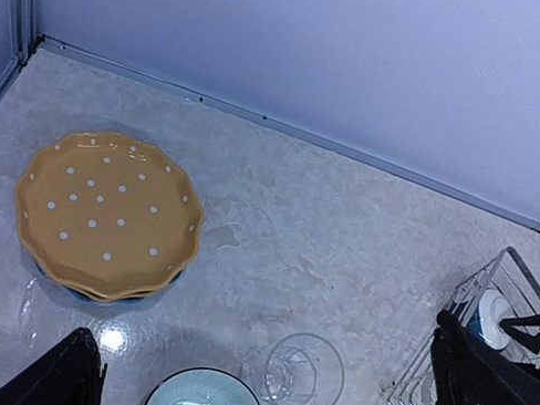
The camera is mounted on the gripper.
Are my fingertips within 27 inches of the plate @ <110, 211>? Write 1 for yes and 0 for no.
Answer:
1
